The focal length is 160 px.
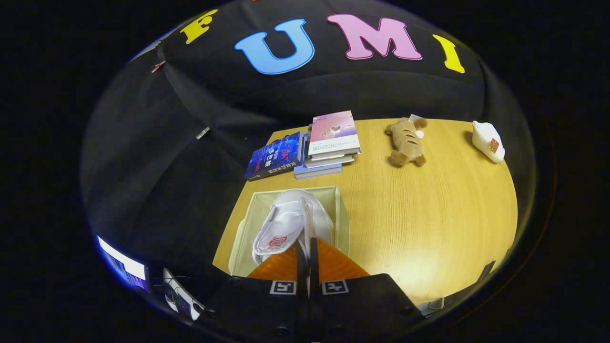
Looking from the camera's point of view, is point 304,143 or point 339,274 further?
point 304,143

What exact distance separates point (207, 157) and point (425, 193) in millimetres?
1070

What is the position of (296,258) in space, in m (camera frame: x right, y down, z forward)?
(-0.010, 0.070, 0.103)

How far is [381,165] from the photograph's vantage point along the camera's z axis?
0.469 m

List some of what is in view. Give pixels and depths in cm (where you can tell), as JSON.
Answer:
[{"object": "white pouch", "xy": [487, 140]}, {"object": "open storage box", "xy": [340, 209]}, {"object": "brown plush toy", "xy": [406, 140], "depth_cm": 41.2}, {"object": "desk", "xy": [429, 214], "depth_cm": 31.1}, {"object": "white shoe", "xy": [312, 216]}]

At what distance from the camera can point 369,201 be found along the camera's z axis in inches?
16.00

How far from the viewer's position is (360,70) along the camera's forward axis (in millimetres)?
466

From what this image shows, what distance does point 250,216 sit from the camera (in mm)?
318

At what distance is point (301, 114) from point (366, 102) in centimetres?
33.2

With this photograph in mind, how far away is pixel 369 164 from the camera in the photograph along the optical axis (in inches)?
19.09

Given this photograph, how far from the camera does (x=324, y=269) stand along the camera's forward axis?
0.285 ft

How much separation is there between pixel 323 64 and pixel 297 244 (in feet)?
2.274

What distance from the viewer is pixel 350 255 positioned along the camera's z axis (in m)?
0.329

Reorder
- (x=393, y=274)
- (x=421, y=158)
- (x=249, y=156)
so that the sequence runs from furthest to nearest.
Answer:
(x=249, y=156) → (x=421, y=158) → (x=393, y=274)

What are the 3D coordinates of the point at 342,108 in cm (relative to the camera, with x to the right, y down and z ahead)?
(15.8, -37.5, 66.5)

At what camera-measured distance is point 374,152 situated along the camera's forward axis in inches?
20.12

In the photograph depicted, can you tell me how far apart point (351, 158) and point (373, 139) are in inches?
6.98

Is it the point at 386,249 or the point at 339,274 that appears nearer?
the point at 339,274
